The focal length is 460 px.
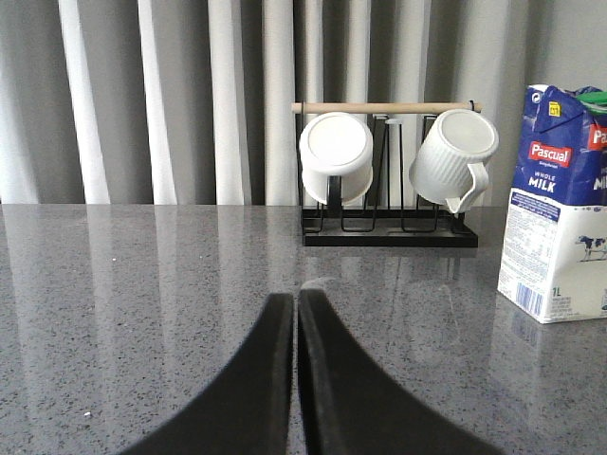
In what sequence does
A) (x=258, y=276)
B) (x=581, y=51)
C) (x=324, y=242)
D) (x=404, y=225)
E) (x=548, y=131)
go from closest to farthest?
(x=548, y=131)
(x=258, y=276)
(x=324, y=242)
(x=404, y=225)
(x=581, y=51)

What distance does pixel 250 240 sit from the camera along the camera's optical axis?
24.19 inches

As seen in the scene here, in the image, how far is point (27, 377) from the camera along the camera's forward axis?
1.107ft

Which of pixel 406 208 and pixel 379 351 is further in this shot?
pixel 406 208

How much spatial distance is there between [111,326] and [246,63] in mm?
475

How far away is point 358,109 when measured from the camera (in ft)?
1.983

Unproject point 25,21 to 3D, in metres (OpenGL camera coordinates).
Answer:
(-0.442, 0.294, -0.742)

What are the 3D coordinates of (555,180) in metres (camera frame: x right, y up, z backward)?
(0.209, 0.022, -0.391)

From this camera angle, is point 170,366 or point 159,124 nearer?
point 170,366

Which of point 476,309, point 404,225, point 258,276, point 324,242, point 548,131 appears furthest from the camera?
point 404,225

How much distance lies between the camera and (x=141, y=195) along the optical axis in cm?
81.9

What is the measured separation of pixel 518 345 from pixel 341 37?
51.4 centimetres

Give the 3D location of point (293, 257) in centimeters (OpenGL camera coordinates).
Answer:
(-1.3, -6.1, -55.6)

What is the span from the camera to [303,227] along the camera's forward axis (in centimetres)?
63.3

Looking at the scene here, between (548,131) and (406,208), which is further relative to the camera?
(406,208)

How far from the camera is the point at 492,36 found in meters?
0.702

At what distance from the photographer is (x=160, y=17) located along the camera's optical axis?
705mm

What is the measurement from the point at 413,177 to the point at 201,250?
28.4 centimetres

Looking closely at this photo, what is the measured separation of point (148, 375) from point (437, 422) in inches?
12.44

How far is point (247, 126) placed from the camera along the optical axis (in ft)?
2.503

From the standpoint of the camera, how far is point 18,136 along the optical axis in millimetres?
767

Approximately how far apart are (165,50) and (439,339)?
1.913 feet

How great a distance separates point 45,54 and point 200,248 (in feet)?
1.471
